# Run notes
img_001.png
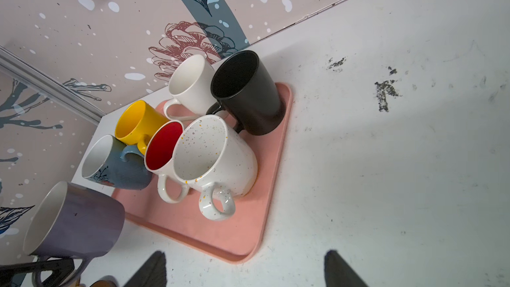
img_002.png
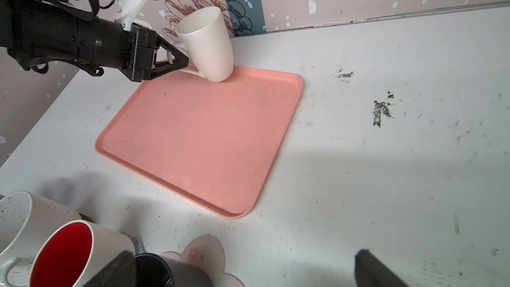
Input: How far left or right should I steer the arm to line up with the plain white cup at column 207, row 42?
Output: left: 5.7 centimeters
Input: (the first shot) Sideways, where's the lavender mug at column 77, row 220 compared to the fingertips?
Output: left: 21.0 centimeters
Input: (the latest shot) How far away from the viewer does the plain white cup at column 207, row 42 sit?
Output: approximately 35.8 centimeters
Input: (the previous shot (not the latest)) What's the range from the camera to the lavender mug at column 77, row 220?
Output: approximately 28.0 centimeters
